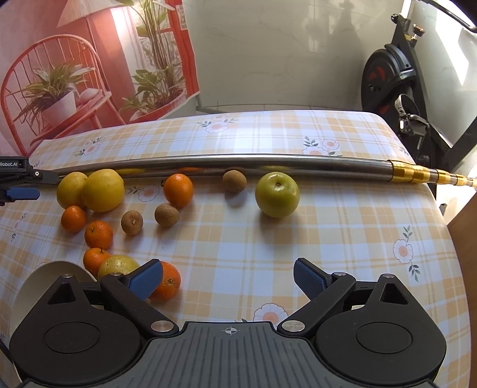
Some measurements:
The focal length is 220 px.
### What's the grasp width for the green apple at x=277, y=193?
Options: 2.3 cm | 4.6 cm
4.6 cm

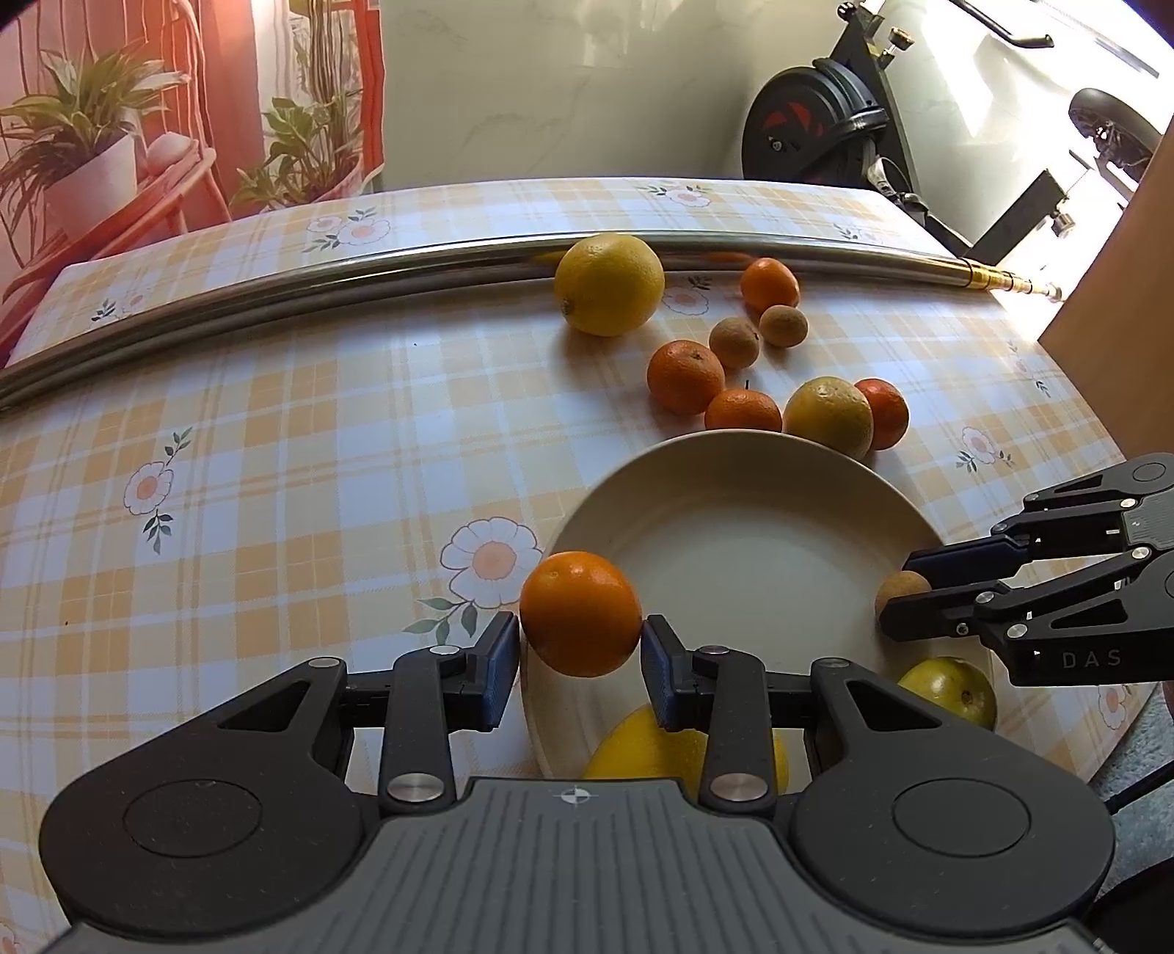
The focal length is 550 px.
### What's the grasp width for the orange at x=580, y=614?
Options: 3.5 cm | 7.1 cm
3.5 cm

